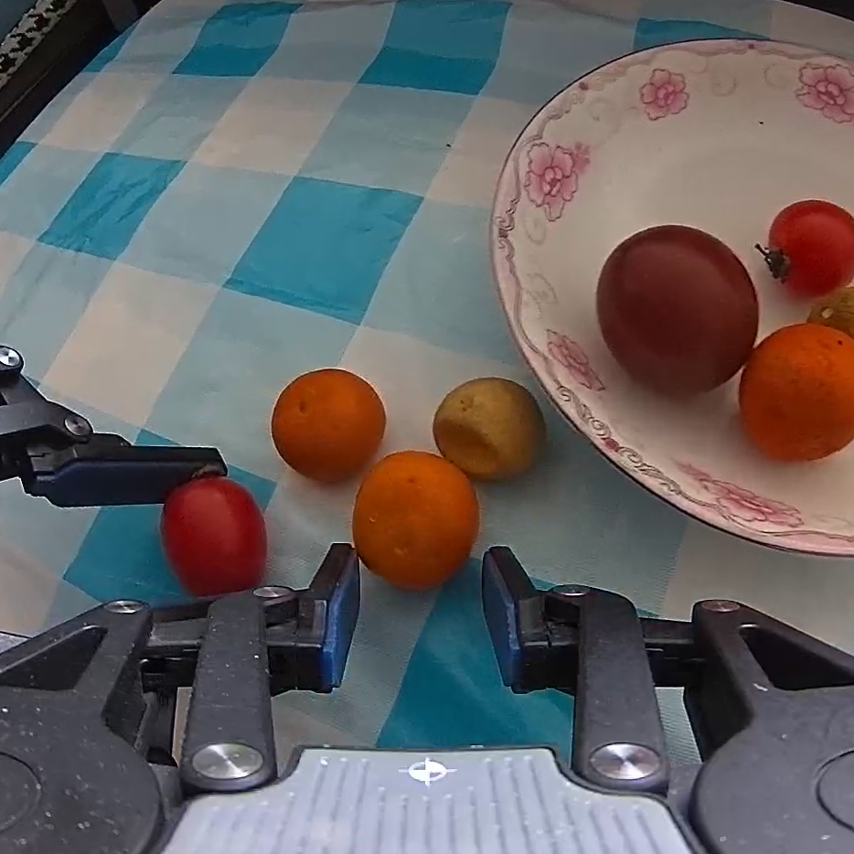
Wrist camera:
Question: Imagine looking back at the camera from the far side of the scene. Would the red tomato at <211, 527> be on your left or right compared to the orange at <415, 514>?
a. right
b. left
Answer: a. right

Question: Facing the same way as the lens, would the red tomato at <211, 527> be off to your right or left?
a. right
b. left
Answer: b. left

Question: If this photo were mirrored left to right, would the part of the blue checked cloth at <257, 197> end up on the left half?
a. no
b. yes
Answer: a. no

